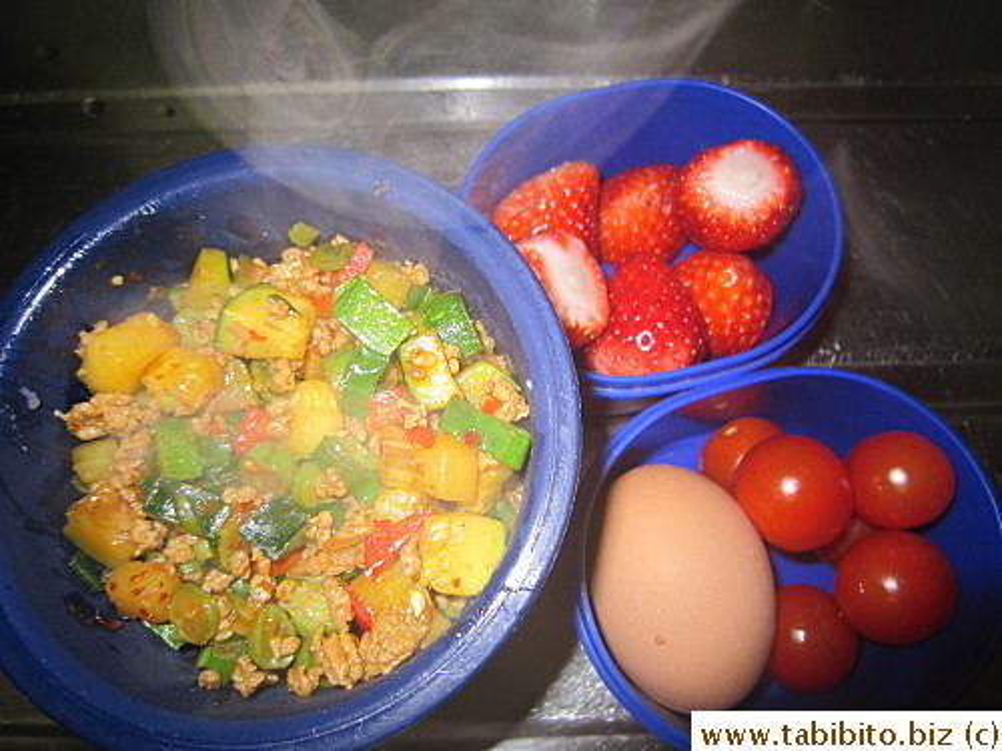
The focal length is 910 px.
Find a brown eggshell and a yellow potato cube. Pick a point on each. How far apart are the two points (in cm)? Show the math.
Brown eggshell: pixel (682, 589), depth ~ 20.4 cm
Yellow potato cube: pixel (125, 353), depth ~ 18.1 cm
Difference in the image plane ~ 12.7 cm
Depth difference = 20.4 - 18.1 = 2.3 cm
Distance = sqrt(difference in the image plane**2 + depth difference**2) = sqrt(12.7**2 + 2.3**2) = 12.9 cm
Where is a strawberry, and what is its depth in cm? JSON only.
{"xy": [738, 195], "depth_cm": 23.6}
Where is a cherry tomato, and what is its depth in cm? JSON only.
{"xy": [896, 587], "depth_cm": 21.3}
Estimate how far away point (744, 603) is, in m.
0.21
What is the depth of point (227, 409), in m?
0.19
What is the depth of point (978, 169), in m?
0.29
